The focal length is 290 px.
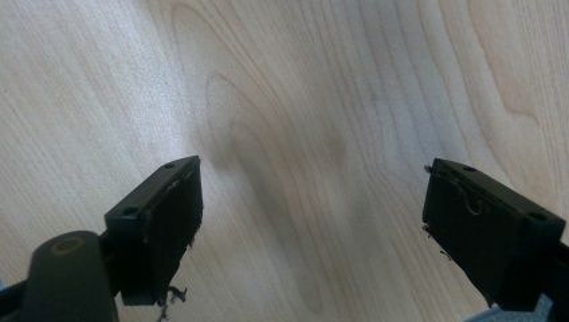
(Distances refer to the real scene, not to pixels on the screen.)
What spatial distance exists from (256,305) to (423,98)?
127 millimetres

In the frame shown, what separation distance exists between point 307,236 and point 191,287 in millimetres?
62

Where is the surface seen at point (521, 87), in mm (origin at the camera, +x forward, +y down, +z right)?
(134, -34, 110)

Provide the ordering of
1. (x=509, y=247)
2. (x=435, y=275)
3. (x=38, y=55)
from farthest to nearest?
(x=435, y=275) → (x=38, y=55) → (x=509, y=247)

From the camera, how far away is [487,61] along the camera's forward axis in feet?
0.426

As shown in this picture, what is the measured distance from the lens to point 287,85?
125 mm

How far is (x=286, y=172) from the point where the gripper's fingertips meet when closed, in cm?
2.2

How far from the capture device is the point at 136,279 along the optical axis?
0.223 ft

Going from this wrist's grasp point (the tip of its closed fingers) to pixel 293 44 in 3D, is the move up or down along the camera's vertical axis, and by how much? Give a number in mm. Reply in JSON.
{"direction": "up", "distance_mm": 55}

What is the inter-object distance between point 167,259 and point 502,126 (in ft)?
0.503

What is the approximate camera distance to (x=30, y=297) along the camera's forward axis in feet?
0.162

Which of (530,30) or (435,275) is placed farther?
(435,275)

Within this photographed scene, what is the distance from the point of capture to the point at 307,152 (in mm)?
132

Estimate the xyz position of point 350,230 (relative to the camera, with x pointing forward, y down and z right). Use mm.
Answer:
(142, 34, 33)

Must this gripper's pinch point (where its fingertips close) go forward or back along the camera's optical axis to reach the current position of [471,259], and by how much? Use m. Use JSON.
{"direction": "back", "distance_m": 0.037}

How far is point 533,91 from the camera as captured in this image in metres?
0.135

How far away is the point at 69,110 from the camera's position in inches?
4.67

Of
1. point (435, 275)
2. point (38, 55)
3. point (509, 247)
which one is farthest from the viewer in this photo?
point (435, 275)

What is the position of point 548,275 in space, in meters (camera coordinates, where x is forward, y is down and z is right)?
(0.062, 0.025, 0.057)

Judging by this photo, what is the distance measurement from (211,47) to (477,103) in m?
0.121

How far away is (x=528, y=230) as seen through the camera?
60 millimetres

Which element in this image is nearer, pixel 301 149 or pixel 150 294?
pixel 150 294

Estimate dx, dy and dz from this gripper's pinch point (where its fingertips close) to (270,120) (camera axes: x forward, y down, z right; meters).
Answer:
(0.015, -0.024, -0.015)

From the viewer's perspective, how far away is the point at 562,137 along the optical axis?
5.55 inches

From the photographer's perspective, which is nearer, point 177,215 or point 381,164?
point 177,215

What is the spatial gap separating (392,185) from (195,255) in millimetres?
99

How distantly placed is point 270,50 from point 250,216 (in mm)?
74
